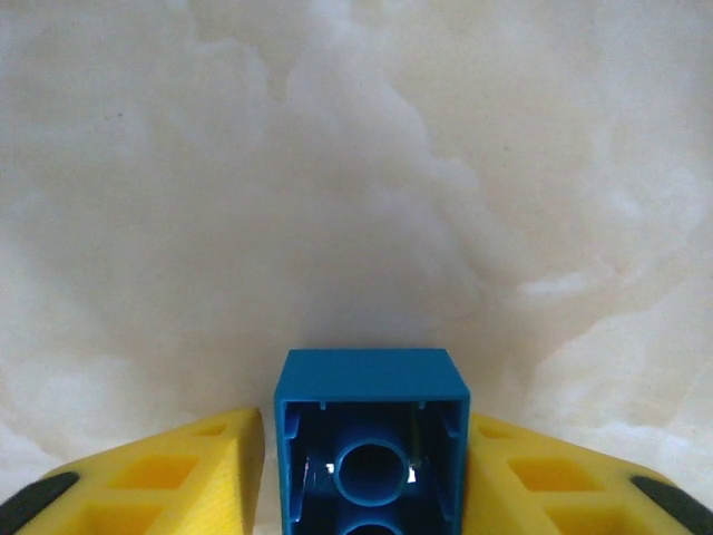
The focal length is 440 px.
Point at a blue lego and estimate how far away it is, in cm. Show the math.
Pixel: (372, 420)
Edges: (277, 441), (466, 441)
Span in the image = 466 - 277 = 189 px
Physical span ≈ 3.1 cm
Depth = focal length × physical span / span in the image = 440 × 3.1 / 189 = 7.2 cm
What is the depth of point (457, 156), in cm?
8.5
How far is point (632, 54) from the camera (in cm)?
8.1
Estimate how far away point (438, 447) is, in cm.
7.9
